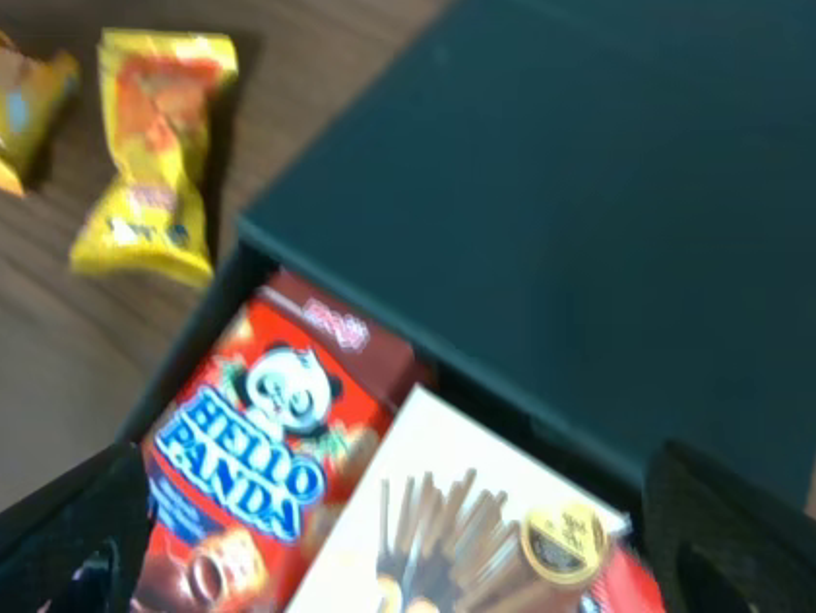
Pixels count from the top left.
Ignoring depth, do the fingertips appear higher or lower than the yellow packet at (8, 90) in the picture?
lower
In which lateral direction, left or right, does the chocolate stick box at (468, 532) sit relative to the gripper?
right
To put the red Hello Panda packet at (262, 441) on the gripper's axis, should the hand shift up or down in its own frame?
down
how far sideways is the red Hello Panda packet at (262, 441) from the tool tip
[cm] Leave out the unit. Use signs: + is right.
-4.3
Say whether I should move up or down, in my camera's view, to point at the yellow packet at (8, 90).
up
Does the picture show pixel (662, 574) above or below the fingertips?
below
